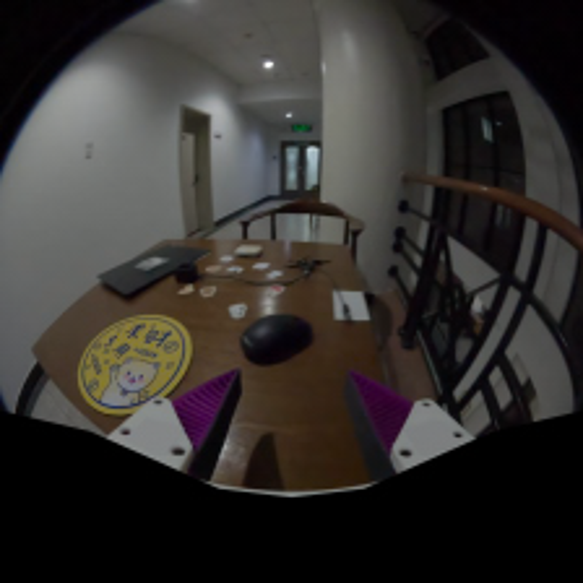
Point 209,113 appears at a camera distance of 8 ft.
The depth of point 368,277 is 5 ft.
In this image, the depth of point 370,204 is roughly 4 ft.
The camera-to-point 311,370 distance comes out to 1 ft.
